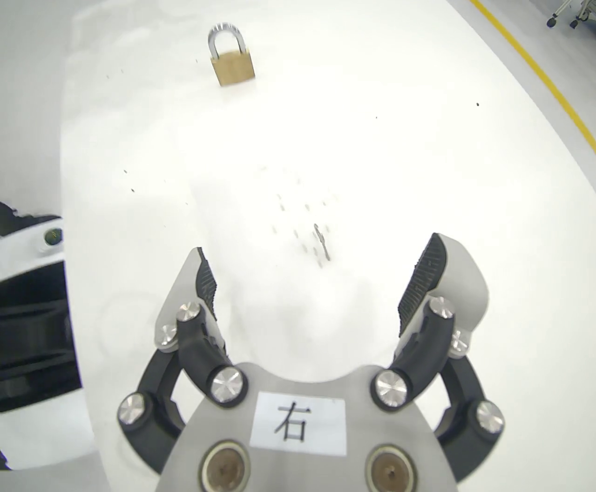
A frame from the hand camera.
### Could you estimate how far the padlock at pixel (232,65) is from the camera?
I'd say 25.5 cm.

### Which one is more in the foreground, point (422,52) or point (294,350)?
Point (294,350) is the nearer one.

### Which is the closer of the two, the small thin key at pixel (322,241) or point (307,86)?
The small thin key at pixel (322,241) is nearer the lens.

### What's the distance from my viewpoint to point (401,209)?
The depth is 22.4 cm.

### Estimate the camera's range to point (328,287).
Roughly 20.2 cm from the viewpoint.

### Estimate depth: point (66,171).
Point (66,171) sits about 25.0 cm away.

